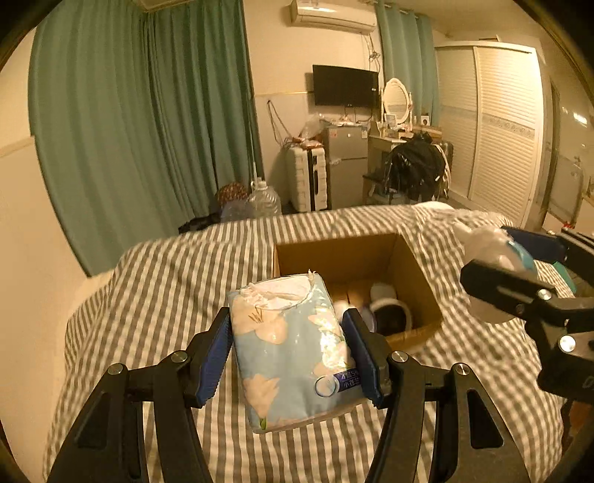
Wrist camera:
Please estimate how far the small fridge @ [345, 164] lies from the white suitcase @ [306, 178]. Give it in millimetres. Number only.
401
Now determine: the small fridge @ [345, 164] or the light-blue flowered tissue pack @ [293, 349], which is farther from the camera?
small fridge
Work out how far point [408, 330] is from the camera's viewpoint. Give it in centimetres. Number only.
29.6
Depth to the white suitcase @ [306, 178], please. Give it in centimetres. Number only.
189.2
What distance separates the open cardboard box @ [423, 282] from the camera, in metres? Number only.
0.291
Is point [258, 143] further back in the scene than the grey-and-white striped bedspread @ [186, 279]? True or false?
true
